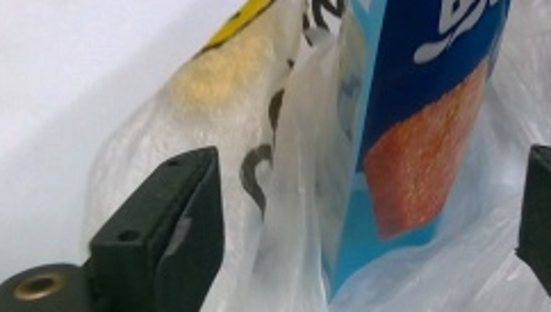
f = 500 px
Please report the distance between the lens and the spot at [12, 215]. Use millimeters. 261 millimeters.
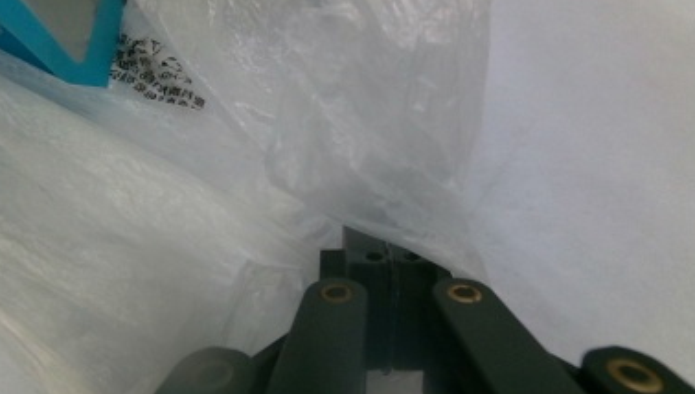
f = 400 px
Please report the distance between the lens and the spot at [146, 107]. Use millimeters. 95 millimeters.
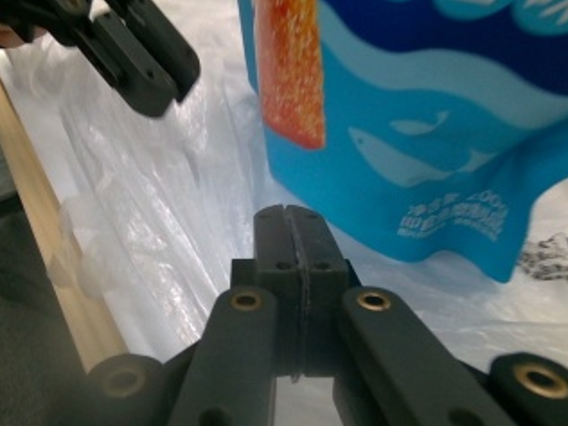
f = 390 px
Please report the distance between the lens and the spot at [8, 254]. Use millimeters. 280 millimeters.
